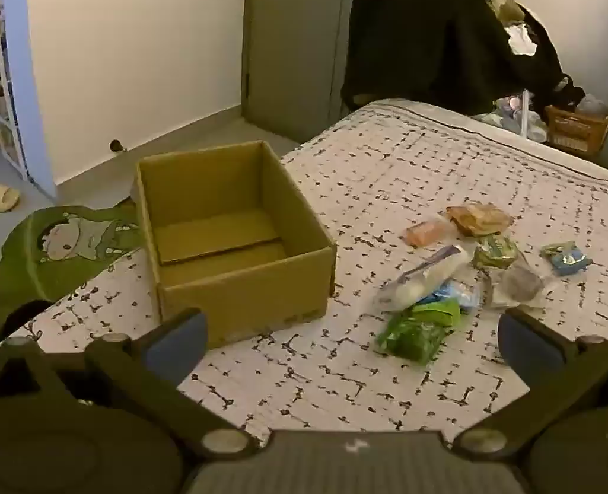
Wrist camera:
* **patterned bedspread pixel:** (418,166)
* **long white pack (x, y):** (425,276)
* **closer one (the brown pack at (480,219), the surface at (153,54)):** brown pack at (480,219)
